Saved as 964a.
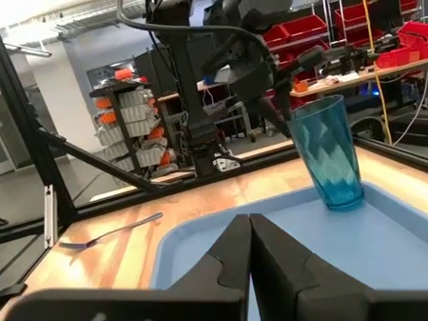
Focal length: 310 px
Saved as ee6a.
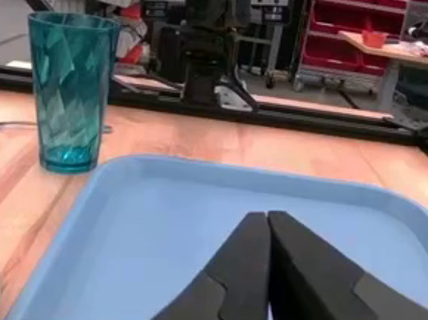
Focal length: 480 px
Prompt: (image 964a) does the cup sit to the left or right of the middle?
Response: right

